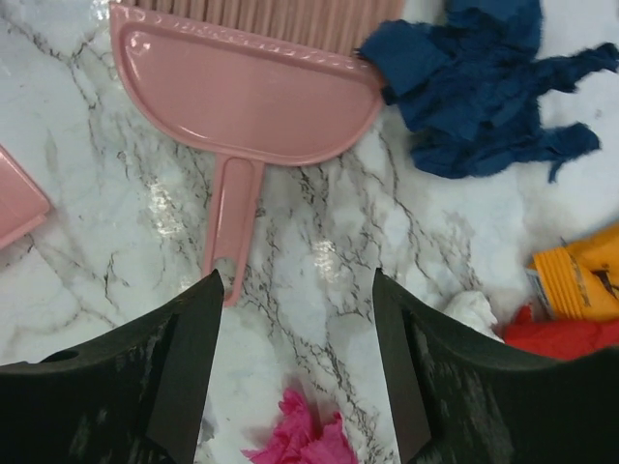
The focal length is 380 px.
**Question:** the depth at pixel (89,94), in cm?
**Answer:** 16.8 cm

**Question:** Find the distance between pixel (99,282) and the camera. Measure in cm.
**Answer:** 19.7 cm

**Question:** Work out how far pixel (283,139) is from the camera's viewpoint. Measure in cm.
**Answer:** 17.8 cm

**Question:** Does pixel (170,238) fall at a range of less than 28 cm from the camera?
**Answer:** yes

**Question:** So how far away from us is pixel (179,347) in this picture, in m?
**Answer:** 0.101 m

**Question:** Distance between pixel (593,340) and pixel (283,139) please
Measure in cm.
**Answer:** 18.9 cm

